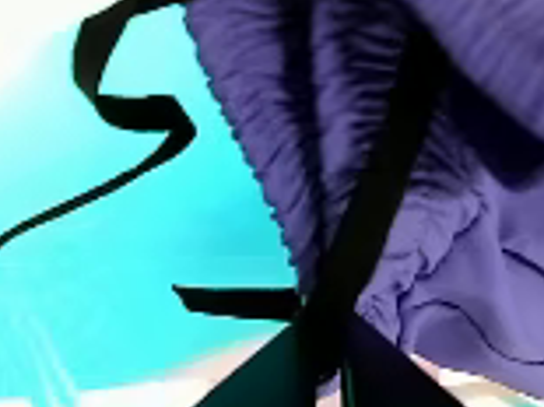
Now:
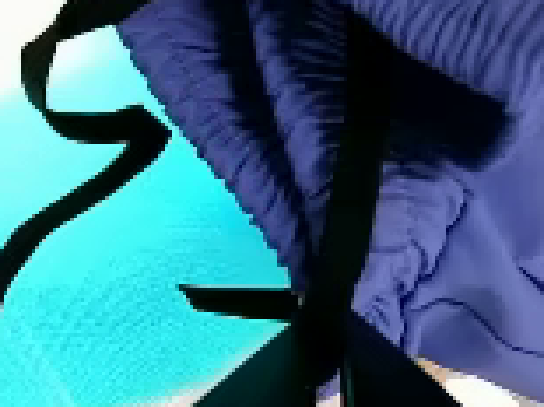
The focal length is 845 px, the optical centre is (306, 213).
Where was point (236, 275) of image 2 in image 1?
[230, 277]
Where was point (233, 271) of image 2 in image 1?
[226, 273]
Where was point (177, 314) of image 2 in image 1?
[161, 320]
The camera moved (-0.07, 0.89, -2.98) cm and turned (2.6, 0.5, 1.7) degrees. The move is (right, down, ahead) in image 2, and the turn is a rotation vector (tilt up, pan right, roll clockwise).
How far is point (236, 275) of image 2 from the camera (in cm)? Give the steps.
In image 1: (230, 277)
Lens distortion: small
Corrected for the turn = (230, 277) rotated by (-2.6, -0.5, -1.7) degrees = (225, 318)
Disparity in y = 318 - 275 = 43 px
Pixels from centre = 318 - 213 = 105 px
Depth = (focal length × move down - pixels from centre × move ahead) / disparity = (845 × 0.89 - 105 × (-2.98)) / 43 = (752.05 - (-312.9)) / 43 = 1064.95 / 43 = 24.8 cm
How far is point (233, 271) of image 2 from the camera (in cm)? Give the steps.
In image 1: (226, 273)
Lens distortion: small
Corrected for the turn = (226, 273) rotated by (-2.6, -0.5, -1.7) degrees = (221, 314)
Disparity in y = 314 - 271 = 43 px
Pixels from centre = 314 - 213 = 101 px
Depth = (focal length × move down - pixels from centre × move ahead) / disparity = (845 × 0.89 - 101 × (-2.98)) / 43 = (752.05 - (-300.98)) / 43 = 1053.03 / 43 = 24.5 cm
